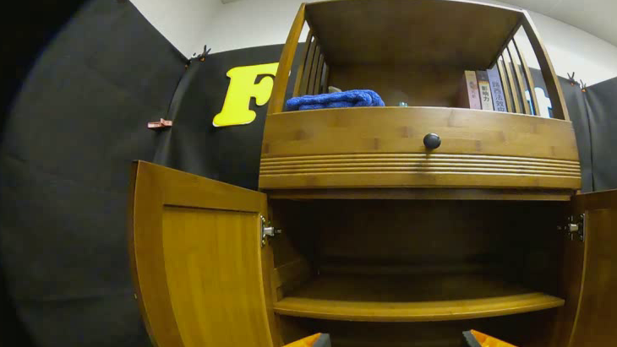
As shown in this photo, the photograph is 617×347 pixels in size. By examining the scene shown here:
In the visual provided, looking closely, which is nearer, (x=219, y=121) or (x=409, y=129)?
(x=409, y=129)

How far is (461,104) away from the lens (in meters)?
0.70

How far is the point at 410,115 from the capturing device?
41.1 centimetres

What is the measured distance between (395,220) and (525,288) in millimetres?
431

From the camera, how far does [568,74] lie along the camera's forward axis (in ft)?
2.71

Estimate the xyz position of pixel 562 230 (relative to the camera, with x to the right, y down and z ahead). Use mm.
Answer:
(426, 99, 299)

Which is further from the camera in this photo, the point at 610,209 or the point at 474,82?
the point at 474,82

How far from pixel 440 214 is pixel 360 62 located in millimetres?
646

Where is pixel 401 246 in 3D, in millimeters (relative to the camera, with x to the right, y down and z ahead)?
(266, 239, 721)

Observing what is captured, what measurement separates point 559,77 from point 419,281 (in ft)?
4.39

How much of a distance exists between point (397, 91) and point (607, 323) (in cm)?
90.0

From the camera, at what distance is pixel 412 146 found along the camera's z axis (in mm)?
395

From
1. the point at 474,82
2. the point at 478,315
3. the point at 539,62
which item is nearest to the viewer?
the point at 478,315

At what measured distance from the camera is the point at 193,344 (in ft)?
0.67

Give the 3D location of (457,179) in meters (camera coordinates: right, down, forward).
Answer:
(0.220, 0.005, 0.359)

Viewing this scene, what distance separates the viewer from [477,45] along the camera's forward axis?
624 millimetres

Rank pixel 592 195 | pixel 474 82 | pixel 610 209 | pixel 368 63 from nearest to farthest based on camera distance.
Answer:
pixel 610 209 < pixel 592 195 < pixel 474 82 < pixel 368 63

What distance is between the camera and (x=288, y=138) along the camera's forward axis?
0.46 meters

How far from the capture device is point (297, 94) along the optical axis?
63.1 centimetres

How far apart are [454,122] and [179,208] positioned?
0.40 m

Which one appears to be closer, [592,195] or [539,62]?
[592,195]

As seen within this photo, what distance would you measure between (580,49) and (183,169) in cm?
219.7

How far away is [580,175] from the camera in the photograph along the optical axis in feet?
0.91
